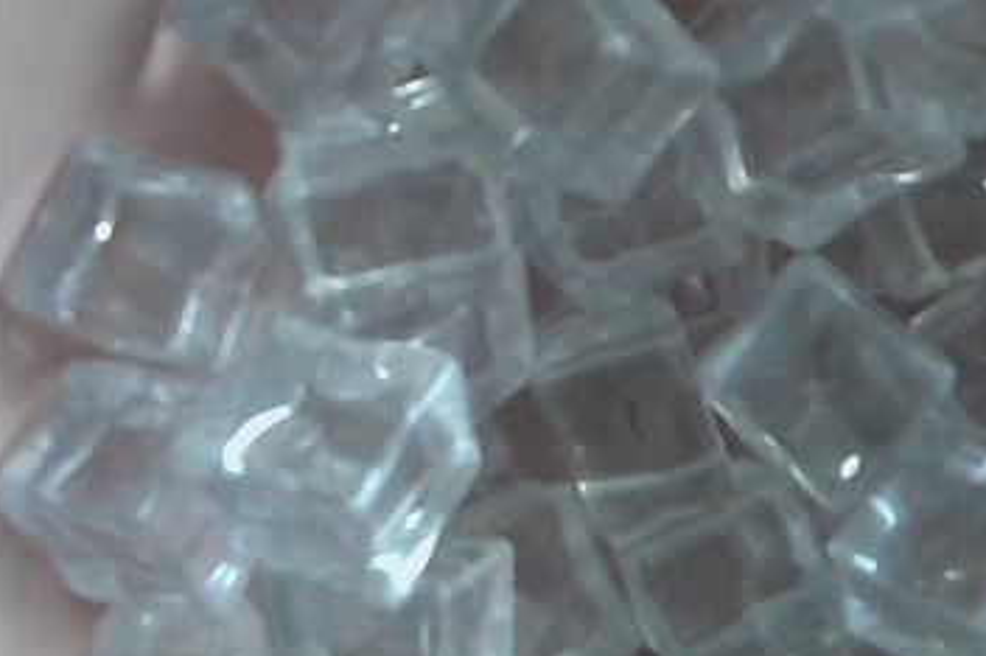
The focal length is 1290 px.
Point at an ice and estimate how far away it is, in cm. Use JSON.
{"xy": [135, 262], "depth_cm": 13.9}
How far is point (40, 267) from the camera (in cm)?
13.5
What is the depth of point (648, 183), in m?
0.150
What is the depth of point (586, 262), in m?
0.153
